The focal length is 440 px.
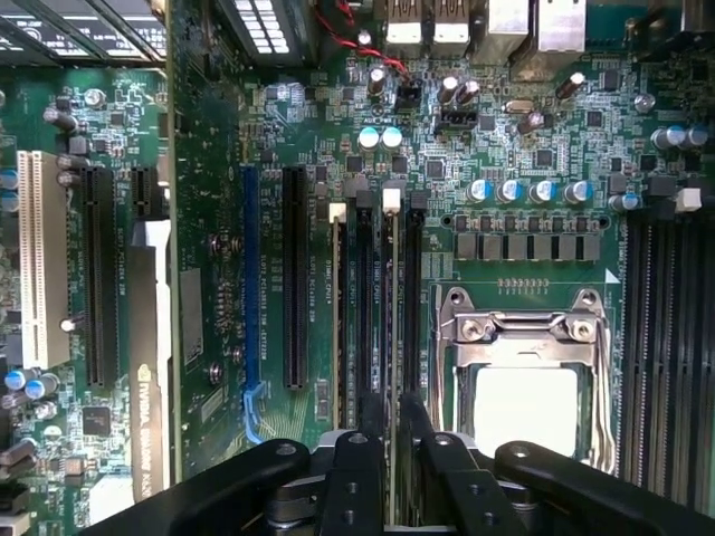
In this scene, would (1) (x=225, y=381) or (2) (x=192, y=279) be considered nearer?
(2) (x=192, y=279)

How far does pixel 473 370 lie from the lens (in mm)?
182

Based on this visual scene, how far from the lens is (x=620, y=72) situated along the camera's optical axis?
0.182m

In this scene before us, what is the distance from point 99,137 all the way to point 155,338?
113 millimetres

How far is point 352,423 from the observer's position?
7.25 inches

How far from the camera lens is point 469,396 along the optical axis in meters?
0.182

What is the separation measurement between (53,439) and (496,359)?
0.193m

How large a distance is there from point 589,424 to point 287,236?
0.150m

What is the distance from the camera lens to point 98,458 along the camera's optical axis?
18.9 centimetres

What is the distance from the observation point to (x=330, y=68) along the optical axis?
18.1 cm

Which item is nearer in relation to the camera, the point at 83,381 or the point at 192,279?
the point at 192,279

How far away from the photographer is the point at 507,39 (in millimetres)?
158

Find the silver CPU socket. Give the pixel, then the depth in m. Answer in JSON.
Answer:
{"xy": [525, 380], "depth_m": 0.181}

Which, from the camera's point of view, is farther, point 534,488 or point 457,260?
point 457,260

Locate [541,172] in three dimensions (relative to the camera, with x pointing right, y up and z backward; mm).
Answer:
(77, 42, -183)

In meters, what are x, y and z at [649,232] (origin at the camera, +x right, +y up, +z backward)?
(0.122, 0.017, -0.181)

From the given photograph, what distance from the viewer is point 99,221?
17.7 centimetres

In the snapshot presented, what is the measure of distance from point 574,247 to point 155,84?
18.6 cm
